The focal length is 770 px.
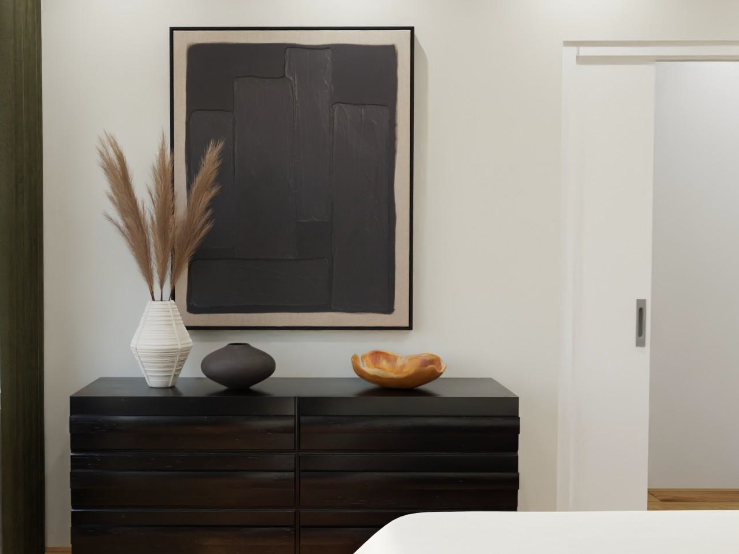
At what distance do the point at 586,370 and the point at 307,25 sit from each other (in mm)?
1911

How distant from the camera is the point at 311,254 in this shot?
10.6 ft

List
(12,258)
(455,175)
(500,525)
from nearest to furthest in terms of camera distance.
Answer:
(500,525) → (12,258) → (455,175)

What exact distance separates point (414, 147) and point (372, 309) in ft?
2.35

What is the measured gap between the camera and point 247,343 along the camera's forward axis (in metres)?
3.19

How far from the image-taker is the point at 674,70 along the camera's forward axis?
4.13 meters

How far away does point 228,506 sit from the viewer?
9.34ft

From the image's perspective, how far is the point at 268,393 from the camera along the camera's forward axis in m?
2.92

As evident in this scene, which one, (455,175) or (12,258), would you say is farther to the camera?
(455,175)

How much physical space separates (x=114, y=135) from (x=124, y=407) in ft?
3.88

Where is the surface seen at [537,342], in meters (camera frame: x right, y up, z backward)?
(0.72, -0.28, -3.39)

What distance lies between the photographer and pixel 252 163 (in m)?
3.20

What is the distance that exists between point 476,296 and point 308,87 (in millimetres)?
1148

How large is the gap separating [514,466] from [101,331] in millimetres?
1785

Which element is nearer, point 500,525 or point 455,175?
point 500,525

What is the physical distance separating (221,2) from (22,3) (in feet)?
2.63

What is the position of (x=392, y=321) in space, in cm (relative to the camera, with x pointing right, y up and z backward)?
(9, -19, -328)

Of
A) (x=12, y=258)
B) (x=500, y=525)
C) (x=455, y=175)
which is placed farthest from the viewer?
(x=455, y=175)

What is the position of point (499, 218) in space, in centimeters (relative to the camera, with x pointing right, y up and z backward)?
(55, 25, -336)

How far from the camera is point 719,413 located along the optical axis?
4.19 meters

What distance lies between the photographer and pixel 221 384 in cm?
296

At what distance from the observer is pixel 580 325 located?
3.42m
